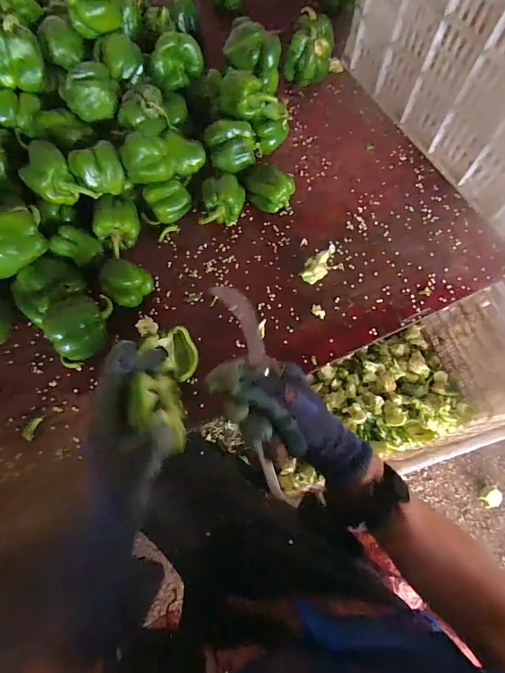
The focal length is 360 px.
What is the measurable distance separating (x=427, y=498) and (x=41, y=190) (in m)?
0.91

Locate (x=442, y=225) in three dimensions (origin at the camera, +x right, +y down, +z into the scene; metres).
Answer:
(0.309, -0.182, 0.589)

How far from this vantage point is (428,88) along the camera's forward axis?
1.894ft

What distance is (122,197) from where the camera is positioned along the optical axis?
1.830 feet

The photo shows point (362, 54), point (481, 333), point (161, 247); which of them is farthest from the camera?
point (481, 333)

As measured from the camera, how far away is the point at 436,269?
1.833ft

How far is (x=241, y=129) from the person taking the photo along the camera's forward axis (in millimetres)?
560

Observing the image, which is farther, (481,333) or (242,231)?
(481,333)

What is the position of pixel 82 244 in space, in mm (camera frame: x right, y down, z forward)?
(-243, -131, 517)

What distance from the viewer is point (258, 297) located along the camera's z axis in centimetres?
54.2

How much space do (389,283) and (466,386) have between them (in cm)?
42.3

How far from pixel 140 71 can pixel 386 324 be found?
560mm

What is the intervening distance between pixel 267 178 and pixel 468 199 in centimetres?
34.2

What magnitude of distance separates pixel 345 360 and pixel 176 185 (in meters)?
0.51

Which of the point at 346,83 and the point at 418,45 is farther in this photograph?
the point at 346,83

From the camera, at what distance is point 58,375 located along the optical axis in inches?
19.49

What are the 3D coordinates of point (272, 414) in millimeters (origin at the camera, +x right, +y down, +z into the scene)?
(18, 70, 324)

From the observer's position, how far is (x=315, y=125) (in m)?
0.67

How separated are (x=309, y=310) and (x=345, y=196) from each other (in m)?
0.22

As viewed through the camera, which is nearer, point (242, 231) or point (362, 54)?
point (242, 231)

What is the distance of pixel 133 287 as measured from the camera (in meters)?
0.50

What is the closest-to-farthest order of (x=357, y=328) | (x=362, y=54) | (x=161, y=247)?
(x=357, y=328) < (x=161, y=247) < (x=362, y=54)

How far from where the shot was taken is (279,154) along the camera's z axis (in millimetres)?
632
